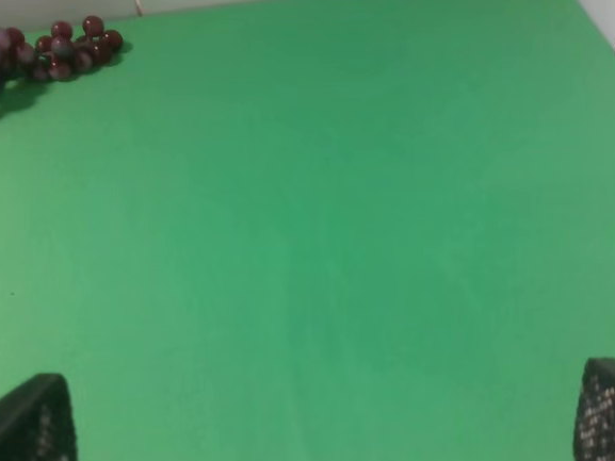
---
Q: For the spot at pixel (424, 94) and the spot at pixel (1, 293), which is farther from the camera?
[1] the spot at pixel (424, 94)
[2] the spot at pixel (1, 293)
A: [1]
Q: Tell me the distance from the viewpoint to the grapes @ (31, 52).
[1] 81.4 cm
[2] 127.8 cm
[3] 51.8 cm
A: [3]
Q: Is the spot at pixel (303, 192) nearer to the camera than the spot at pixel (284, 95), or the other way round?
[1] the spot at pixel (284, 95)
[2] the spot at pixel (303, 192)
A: [2]
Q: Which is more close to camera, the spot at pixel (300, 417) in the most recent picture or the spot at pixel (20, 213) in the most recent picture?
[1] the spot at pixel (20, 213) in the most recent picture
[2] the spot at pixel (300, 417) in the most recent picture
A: [2]
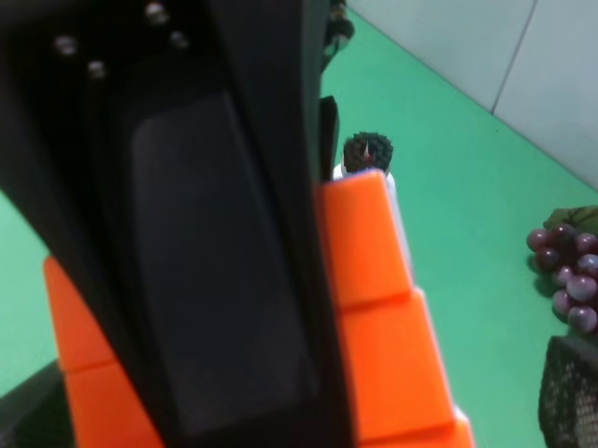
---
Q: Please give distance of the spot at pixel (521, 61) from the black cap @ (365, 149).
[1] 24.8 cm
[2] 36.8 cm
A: [1]
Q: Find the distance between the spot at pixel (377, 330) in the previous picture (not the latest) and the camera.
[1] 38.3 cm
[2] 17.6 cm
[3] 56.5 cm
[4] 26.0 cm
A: [1]
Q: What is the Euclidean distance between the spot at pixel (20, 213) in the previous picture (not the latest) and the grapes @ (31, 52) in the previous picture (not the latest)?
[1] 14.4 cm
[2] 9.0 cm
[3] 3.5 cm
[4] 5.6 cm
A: [1]
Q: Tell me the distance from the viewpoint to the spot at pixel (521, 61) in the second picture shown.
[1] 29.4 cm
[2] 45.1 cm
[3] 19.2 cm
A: [2]
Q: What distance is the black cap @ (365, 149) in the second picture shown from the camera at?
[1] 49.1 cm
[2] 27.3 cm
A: [2]
